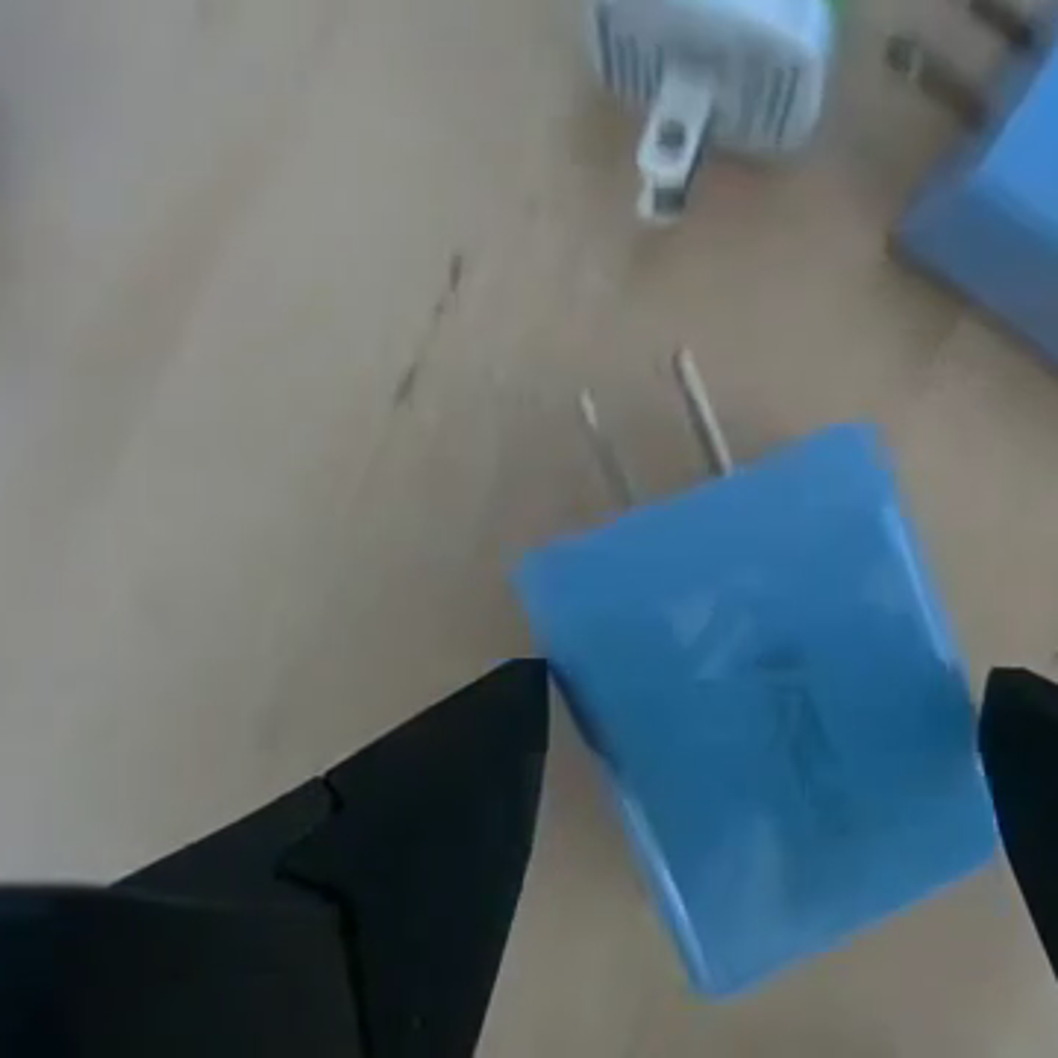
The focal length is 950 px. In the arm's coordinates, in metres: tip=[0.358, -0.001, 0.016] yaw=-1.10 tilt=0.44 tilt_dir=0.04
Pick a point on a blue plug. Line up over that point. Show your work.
Blue plug: pixel (759, 697)
Spot straight below the gripper: (761, 704)
Error right in the image ~ -0.003 m
Error up in the image ~ 0.001 m
Image right, in the arm's axes = (cos(yaw), sin(yaw)) = (cos(-1.10), sin(-1.10)) = (0.454, -0.891)
Image up, in the arm's axes = (-sin(yaw), cos(yaw)) = (0.891, 0.454)
Move = error right * image right + error up * image up = -0.003 * (0.454, -0.891) + 0.001 * (0.891, 0.454) = (0.000, 0.003) m
Target = tip + move = (0.358, -0.001) + (0.000, 0.003) = (0.358, 0.002) m
Length of the move = sqrt(0.000**2 + 0.003**2) = 0.003 m
Lined up before the move (within 0.02 m)? 0.003 < 0.02, so yes
